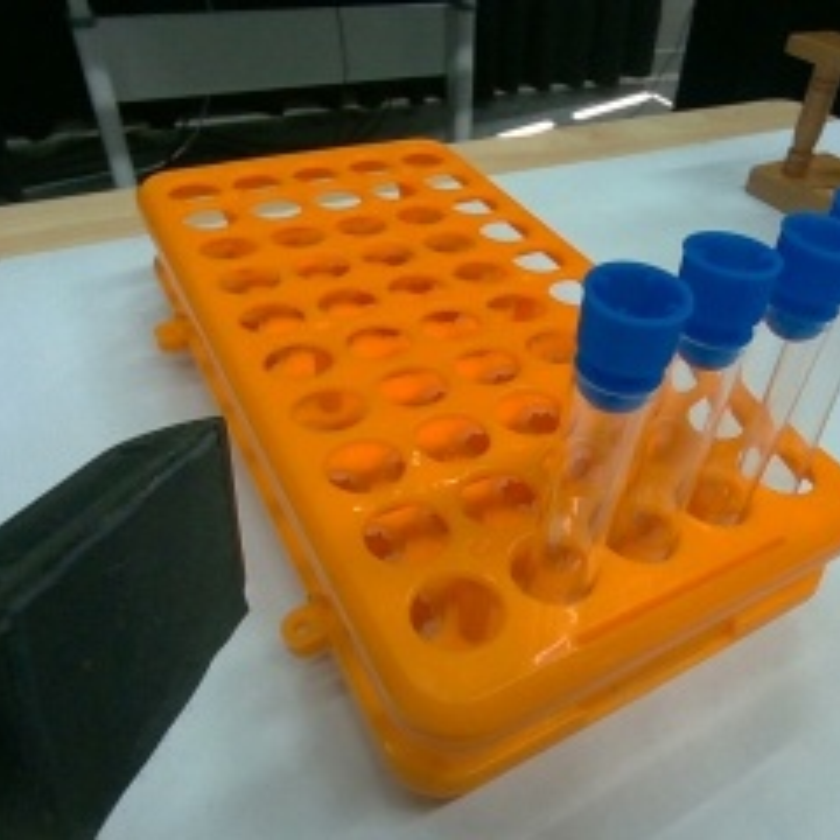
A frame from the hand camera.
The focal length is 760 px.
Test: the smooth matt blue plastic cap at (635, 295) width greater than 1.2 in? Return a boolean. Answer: False
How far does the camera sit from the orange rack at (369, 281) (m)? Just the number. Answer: 0.237
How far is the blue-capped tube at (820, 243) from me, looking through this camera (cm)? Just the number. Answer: 13.9
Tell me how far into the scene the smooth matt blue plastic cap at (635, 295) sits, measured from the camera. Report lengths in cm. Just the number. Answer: 11.7
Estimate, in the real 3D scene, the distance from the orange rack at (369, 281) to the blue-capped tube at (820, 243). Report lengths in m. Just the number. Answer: 0.144
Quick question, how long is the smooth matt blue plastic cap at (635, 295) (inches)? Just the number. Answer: 0.9
